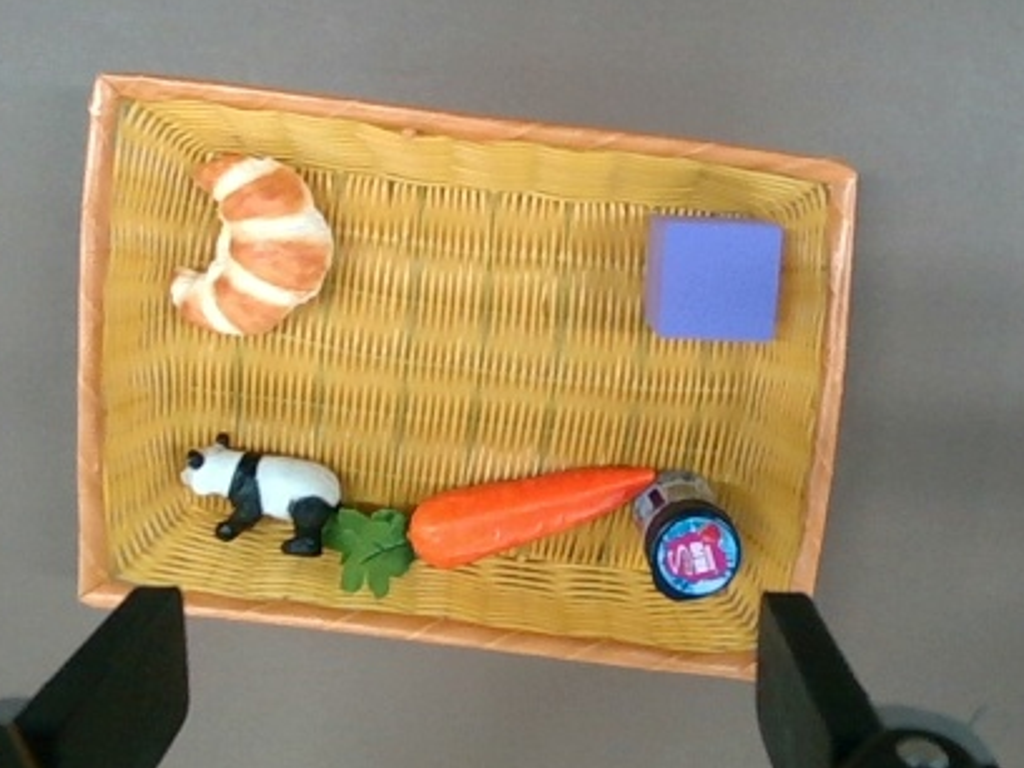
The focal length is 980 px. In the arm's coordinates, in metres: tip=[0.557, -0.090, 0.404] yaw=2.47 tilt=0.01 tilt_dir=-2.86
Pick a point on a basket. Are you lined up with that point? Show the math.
Basket: pixel (478, 345)
Spot straight below the gripper: (511, 335)
Gap right in the picture ~ -0.019 m
Gap up in the picture ~ -0.005 m
Picture right, in the arm's axes = (cos(yaw), sin(yaw)) = (cos(2.47), sin(2.47)) = (-0.783, 0.622)
Picture up, in the arm's axes = (-sin(yaw), cos(yaw)) = (-0.622, -0.783)
Move = gap right * picture right + gap up * picture up = -0.019 * (-0.783, 0.622) + (-0.005) * (-0.622, -0.783) = (0.018, -0.008) m
Goal = tip + move = (0.557, -0.090) + (0.018, -0.008) = (0.575, -0.098) m
Distance to move = sqrt(0.018**2 + (-0.008)**2) = 0.01970 m
Lined up (within 0.02 m)? 0.01970 < 0.02, so yes
